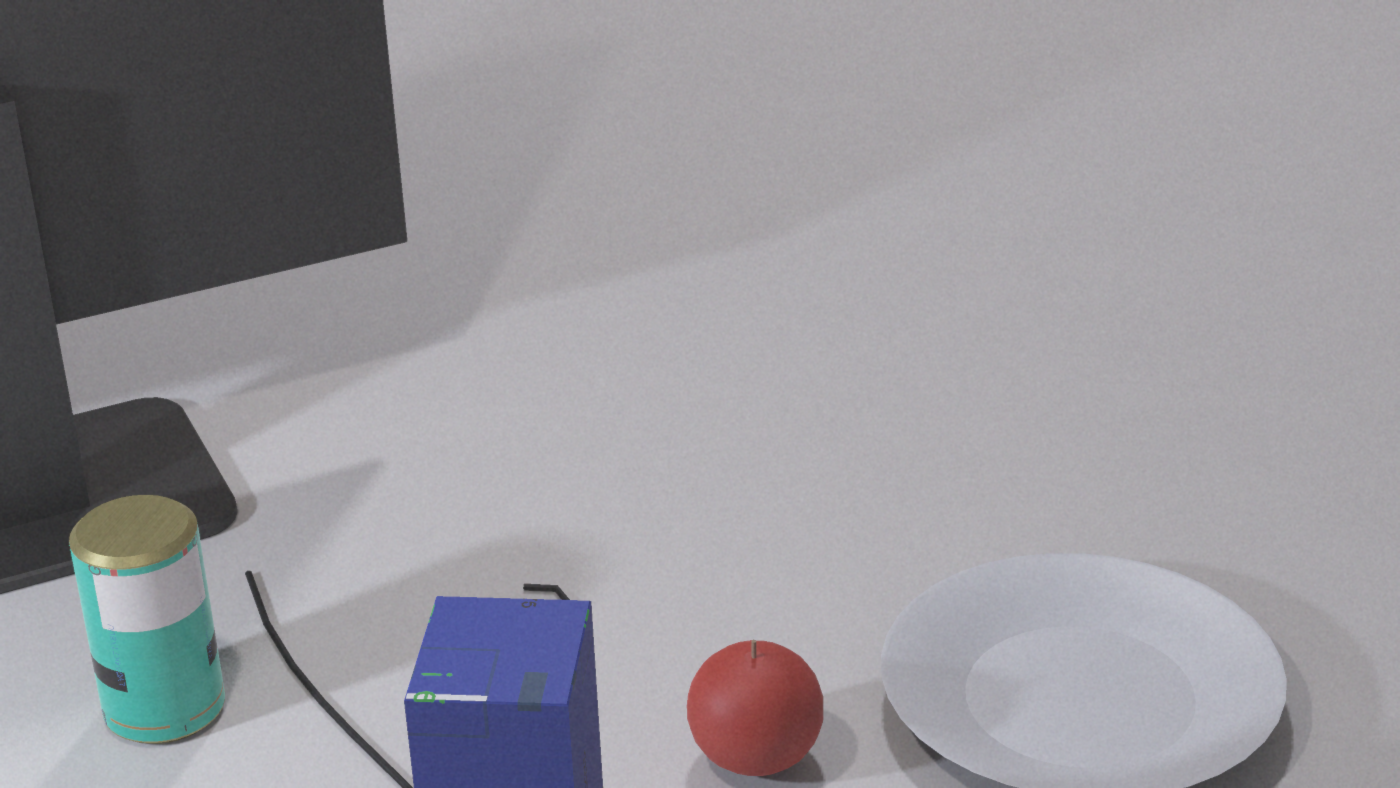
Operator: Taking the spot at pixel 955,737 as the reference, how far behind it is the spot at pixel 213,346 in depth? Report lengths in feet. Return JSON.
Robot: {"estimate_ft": 1.3}
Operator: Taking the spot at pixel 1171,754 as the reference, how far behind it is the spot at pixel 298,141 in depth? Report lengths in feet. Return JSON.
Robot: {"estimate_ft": 0.7}
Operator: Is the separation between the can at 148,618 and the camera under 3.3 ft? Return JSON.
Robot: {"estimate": false}
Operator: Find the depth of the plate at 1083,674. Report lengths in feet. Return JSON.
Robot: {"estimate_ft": 4.4}
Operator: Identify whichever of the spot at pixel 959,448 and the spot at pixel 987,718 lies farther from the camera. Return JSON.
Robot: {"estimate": "spot at pixel 959,448"}
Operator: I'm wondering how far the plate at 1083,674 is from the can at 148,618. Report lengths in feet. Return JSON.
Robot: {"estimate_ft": 1.6}
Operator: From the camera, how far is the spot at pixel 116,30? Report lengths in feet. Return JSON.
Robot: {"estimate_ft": 4.6}
